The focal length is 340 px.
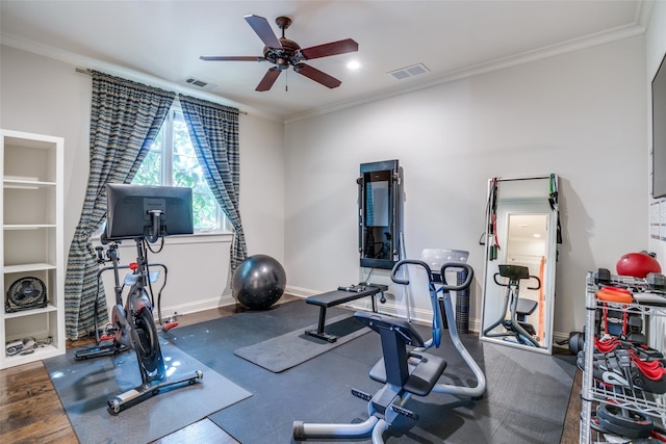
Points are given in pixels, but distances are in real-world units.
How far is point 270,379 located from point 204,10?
3024mm

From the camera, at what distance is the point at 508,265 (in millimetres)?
3473

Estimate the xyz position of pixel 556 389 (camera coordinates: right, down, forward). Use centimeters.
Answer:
(165, 124, 252)

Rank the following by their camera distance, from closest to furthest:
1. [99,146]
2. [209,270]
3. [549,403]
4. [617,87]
[549,403]
[617,87]
[99,146]
[209,270]

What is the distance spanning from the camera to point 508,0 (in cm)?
264

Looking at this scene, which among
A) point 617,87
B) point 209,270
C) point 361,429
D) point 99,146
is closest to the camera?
point 361,429

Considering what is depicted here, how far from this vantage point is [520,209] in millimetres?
3568

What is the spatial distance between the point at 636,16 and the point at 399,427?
3.73m

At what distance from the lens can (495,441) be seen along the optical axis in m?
1.95

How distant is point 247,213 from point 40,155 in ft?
8.33

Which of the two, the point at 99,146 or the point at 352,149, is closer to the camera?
the point at 99,146

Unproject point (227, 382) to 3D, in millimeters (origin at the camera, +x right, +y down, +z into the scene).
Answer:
(-819, 1243, 2645)

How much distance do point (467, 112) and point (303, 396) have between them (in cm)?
343

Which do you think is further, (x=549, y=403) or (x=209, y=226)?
(x=209, y=226)

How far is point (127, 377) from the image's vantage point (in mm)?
2709

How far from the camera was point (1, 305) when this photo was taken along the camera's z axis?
9.32 feet

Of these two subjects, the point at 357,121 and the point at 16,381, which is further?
the point at 357,121

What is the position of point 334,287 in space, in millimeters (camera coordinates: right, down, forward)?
(24, 992, 5160)

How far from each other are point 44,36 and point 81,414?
3315 mm

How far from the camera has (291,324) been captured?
4.10 metres

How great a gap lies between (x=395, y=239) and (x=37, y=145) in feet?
12.8

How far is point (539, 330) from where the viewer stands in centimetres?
330

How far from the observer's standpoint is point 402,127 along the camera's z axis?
176 inches
